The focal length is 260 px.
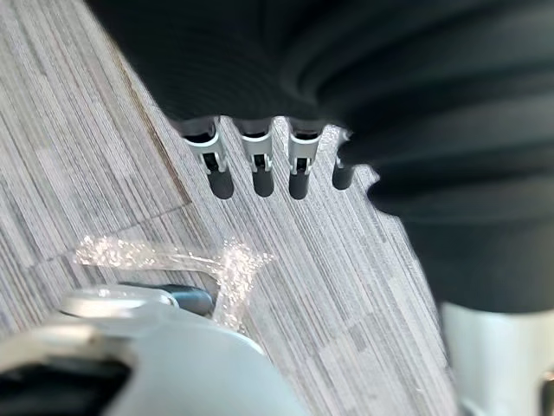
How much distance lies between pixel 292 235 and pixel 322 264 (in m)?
0.10

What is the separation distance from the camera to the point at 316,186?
63.4 cm

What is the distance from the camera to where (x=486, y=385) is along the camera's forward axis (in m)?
0.07

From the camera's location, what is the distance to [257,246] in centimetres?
58.6

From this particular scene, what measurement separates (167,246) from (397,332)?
0.59m

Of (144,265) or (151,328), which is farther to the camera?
(144,265)

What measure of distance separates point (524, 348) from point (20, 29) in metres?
0.82

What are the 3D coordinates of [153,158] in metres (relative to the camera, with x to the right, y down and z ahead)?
(-0.273, -0.121, 0.549)

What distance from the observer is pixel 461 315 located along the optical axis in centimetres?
7.1

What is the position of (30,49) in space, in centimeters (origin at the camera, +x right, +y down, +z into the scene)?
(-49.6, -32.4, 50.3)

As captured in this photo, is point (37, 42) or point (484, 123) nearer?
point (484, 123)

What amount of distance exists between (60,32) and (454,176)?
0.76 metres

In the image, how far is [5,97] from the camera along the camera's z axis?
1.604ft

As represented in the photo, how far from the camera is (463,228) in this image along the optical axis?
61 mm

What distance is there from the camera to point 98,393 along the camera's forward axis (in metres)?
0.15

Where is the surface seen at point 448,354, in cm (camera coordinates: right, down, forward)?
(4.9, 4.2, 7.9)

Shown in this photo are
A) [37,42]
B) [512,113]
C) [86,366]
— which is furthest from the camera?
[37,42]

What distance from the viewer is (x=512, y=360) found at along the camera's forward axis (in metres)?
0.07

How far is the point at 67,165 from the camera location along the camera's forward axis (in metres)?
0.51

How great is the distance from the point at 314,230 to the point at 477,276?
561mm

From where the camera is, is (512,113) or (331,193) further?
(331,193)

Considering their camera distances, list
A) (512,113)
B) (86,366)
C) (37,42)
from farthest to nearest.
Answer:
(37,42) → (86,366) → (512,113)

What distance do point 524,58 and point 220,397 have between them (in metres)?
0.18
